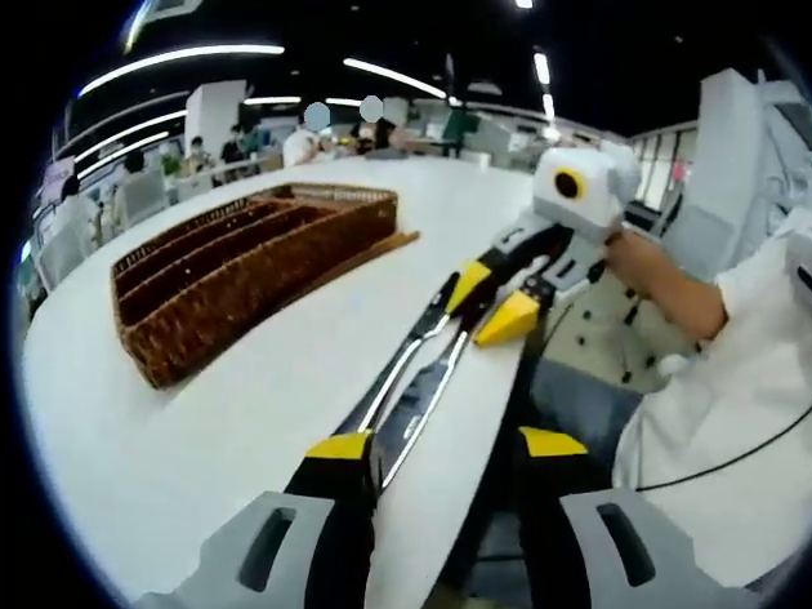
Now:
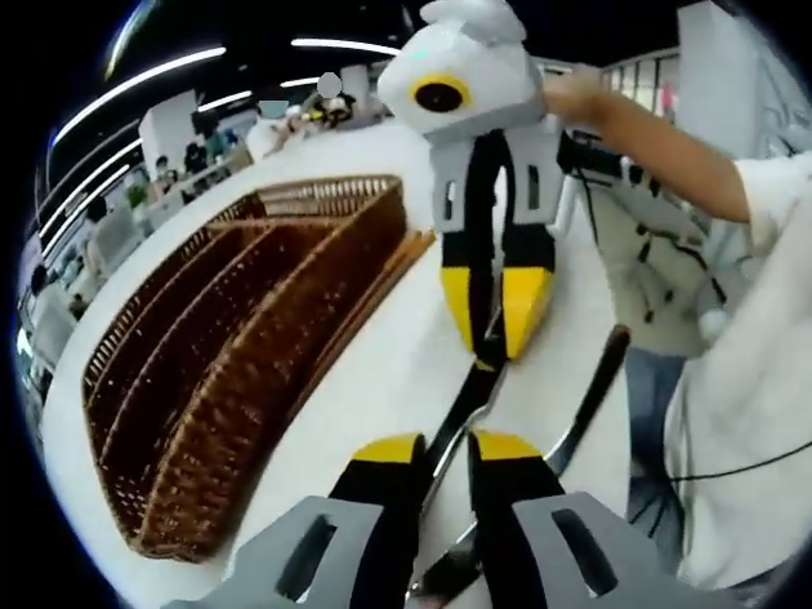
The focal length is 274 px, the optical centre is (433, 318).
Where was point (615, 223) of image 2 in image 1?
[606, 290]
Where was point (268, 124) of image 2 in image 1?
[305, 135]
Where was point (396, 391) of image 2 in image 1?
[353, 307]
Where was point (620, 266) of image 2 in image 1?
[606, 327]
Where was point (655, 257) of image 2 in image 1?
[641, 321]
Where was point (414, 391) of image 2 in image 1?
[364, 308]
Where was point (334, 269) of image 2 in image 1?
[336, 233]
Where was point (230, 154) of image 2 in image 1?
[264, 153]
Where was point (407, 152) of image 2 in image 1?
[416, 183]
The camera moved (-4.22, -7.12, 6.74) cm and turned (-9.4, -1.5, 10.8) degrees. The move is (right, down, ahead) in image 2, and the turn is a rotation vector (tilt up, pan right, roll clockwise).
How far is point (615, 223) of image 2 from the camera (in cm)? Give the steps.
In image 1: (606, 290)
Lens distortion: too large to triangulate
Depth by eye ≈ 175.1 cm
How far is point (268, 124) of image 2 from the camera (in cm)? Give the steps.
In image 1: (305, 135)
Lens distortion: too large to triangulate
Depth by eye ≈ 98.9 cm
